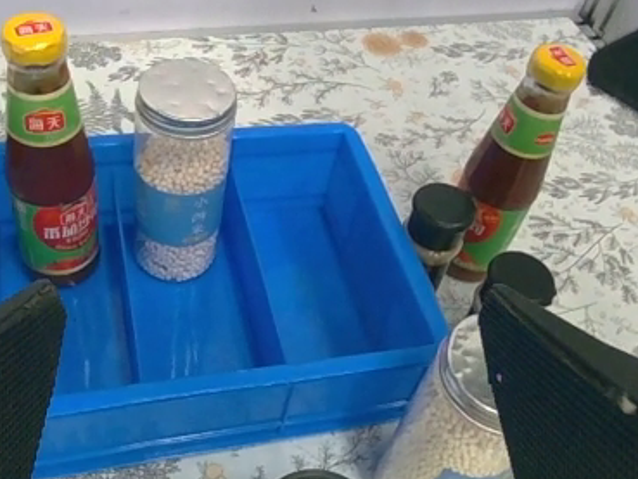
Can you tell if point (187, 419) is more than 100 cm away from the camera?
no
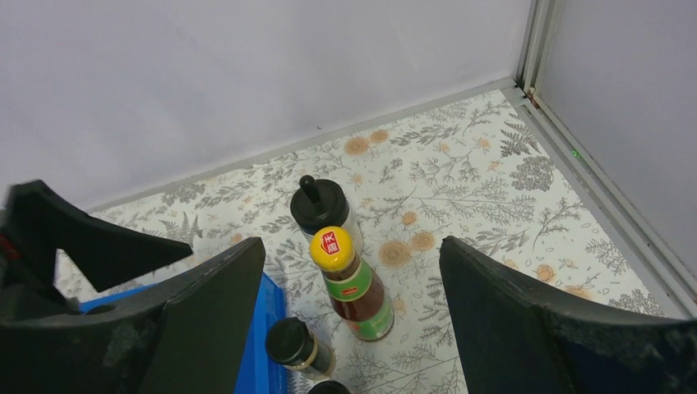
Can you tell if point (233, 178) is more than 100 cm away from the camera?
no
